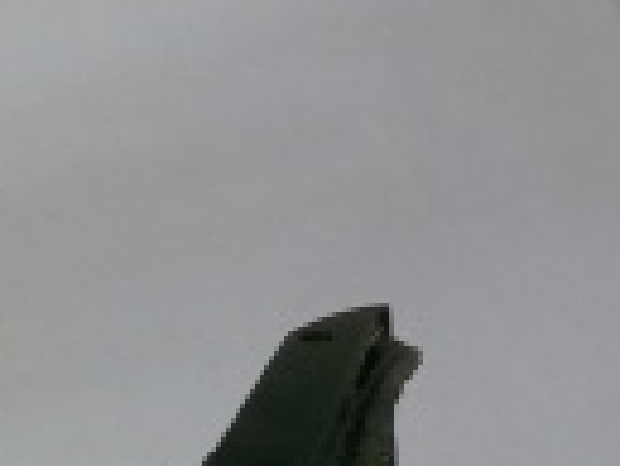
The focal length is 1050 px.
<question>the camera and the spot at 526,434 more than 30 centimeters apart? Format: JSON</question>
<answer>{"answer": false}</answer>
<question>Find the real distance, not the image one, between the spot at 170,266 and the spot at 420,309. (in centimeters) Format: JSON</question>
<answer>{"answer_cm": 5.6}</answer>
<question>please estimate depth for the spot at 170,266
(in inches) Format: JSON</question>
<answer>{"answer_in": 9.6}</answer>
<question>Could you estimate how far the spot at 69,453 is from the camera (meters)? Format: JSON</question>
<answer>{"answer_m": 0.243}</answer>
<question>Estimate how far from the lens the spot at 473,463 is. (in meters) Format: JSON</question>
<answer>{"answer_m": 0.237}</answer>
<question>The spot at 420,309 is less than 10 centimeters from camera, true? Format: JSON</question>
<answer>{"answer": false}</answer>
